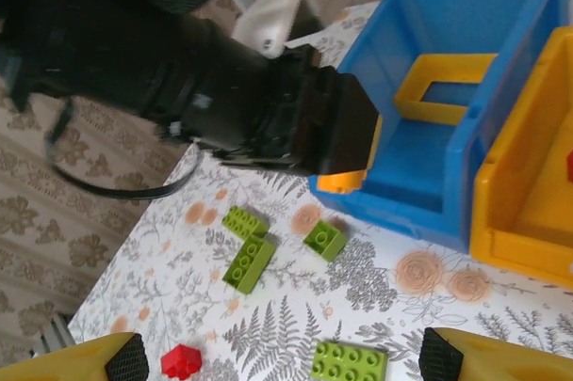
[request] The green brick at x=356, y=368 must be brought in line with the gripper. Does it move left or right in the image?
[reply] Left.
[request] Could you work out how the smaller green lego at x=325, y=240 must move to reach the green brick at x=356, y=368, in terms of the camera's left/right, up/down and forward/back? A rough figure will do.
[reply] Right by 1 inch, down by 4 inches, back by 3 inches.
